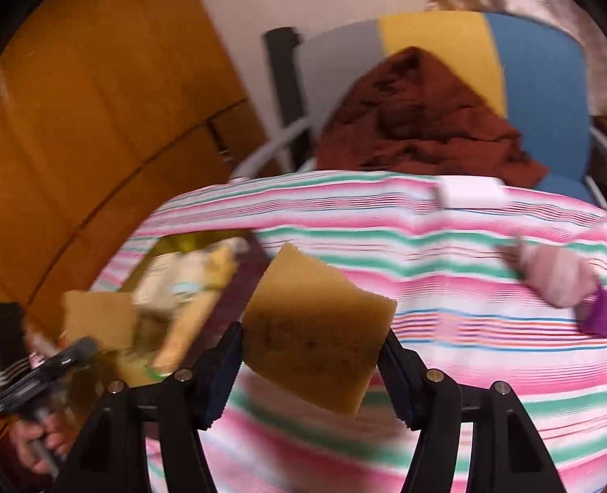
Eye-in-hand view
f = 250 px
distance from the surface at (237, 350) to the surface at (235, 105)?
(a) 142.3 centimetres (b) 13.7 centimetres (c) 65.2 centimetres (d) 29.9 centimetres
(a) 142.3 centimetres
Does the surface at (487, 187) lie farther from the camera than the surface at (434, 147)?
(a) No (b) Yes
(a) No
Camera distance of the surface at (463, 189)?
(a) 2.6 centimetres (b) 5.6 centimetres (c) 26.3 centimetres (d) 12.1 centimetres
(c) 26.3 centimetres
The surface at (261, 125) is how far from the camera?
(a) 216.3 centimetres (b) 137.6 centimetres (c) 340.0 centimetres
(b) 137.6 centimetres
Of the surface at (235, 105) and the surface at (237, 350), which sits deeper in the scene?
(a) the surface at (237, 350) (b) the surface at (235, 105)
(b) the surface at (235, 105)
